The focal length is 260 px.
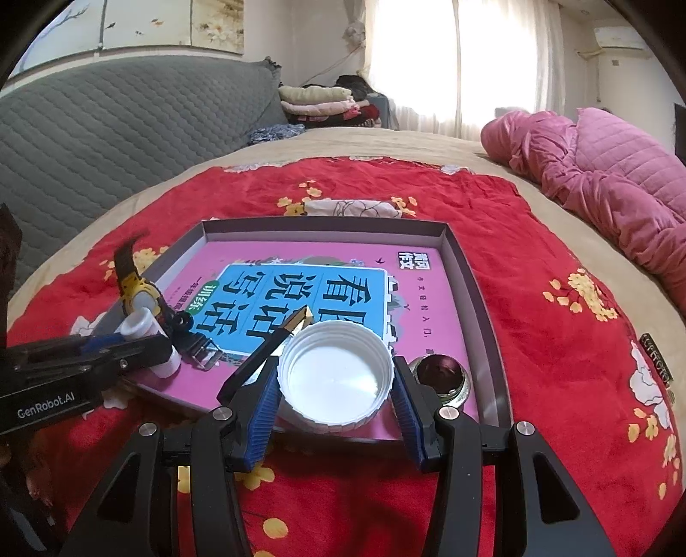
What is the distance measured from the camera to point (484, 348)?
14.9 centimetres

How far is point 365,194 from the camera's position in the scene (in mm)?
428

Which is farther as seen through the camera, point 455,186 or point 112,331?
point 455,186

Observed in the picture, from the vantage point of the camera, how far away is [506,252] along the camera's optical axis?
285 mm

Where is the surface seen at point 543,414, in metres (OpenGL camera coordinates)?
(0.136, -0.080, -0.123)

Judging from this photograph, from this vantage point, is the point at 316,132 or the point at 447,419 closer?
the point at 447,419

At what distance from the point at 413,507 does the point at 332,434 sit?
0.07 m

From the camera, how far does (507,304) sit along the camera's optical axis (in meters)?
0.20

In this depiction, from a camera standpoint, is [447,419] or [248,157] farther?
[248,157]

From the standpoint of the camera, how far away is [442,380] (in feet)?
0.39

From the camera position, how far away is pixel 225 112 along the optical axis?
0.98m

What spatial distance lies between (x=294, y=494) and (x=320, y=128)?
182.5 cm

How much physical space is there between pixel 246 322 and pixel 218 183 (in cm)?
49.4

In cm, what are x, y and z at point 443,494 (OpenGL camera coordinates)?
(2.5, -4.8, -4.6)

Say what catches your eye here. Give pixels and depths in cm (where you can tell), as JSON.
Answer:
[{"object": "black strap", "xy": [137, 295], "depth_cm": 18.4}, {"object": "shallow grey box", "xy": [460, 258], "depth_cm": 22.0}, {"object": "wide white ribbed cap", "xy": [337, 372], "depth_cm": 11.4}, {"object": "grey padded headboard", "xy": [107, 128]}, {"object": "round metal lid", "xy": [441, 377], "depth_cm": 11.9}, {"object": "pink quilted blanket", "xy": [608, 171]}]

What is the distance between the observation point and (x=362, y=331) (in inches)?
4.76

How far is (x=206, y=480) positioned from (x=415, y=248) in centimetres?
27.6

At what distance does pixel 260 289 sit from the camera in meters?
0.23
